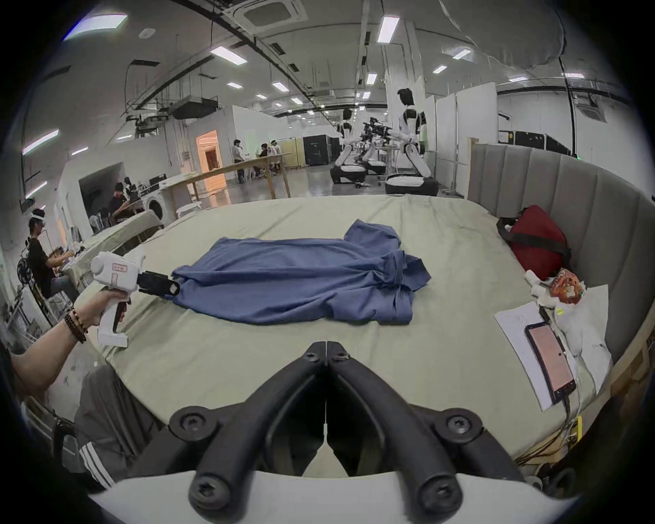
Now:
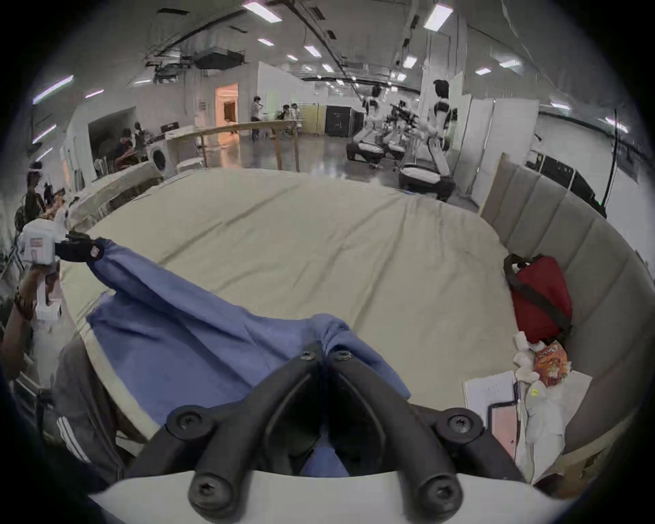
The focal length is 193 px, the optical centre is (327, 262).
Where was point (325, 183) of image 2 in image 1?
[325, 200]
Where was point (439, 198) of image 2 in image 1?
[427, 195]
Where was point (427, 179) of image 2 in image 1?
[412, 184]
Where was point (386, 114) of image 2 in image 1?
[360, 134]
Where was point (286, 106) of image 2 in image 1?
[264, 145]
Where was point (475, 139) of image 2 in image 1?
[447, 136]
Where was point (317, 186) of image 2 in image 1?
[318, 205]
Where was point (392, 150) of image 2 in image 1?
[373, 166]
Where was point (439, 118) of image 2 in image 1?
[410, 125]
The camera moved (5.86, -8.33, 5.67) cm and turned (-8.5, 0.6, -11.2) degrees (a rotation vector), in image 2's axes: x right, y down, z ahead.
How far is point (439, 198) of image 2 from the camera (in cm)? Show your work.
In image 1: (427, 195)
Lens distortion: too large to triangulate
Depth by eye ≈ 200.8 cm
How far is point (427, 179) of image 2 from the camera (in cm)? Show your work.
In image 1: (412, 184)
Lens distortion: too large to triangulate
Depth by eye ≈ 192.0 cm
